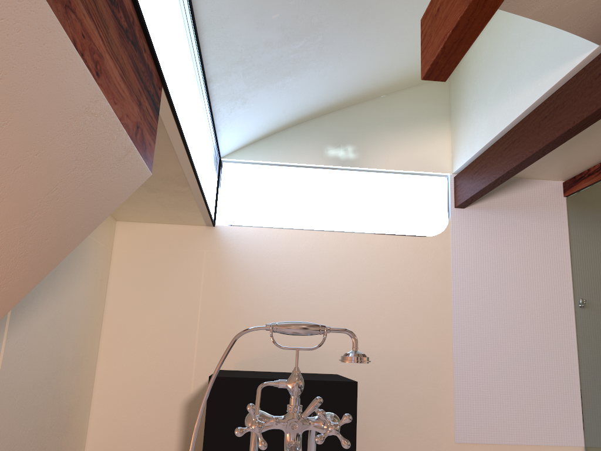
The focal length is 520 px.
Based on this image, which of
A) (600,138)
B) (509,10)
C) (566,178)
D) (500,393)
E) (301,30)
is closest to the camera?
(509,10)

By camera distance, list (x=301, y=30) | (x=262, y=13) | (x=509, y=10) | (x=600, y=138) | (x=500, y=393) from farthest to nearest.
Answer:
(x=500, y=393), (x=600, y=138), (x=301, y=30), (x=262, y=13), (x=509, y=10)

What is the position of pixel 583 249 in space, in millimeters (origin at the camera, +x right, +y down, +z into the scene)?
(2374, 30, 4369)

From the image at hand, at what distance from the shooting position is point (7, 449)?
8.76ft

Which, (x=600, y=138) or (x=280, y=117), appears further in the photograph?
(x=280, y=117)

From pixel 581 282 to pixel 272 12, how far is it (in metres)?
3.32

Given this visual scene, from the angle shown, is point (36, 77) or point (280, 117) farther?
point (280, 117)

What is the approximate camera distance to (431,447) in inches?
163

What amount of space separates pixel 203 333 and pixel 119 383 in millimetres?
739

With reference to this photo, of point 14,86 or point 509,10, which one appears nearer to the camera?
point 14,86

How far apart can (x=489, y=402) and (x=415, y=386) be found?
0.62 metres

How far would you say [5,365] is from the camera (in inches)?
101

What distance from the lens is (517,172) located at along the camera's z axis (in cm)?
361

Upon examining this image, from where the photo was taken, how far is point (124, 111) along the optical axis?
1498 millimetres

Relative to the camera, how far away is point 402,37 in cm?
384

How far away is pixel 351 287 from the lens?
4.33 meters

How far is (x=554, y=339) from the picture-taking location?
14.4 feet

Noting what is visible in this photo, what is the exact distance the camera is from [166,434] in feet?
13.1

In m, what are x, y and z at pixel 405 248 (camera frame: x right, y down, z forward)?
(0.89, 0.02, 4.44)

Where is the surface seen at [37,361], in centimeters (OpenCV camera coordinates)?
(-148, 65, 293)

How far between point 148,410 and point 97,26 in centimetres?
338

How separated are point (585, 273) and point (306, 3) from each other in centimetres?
313

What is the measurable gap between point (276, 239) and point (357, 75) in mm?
1477
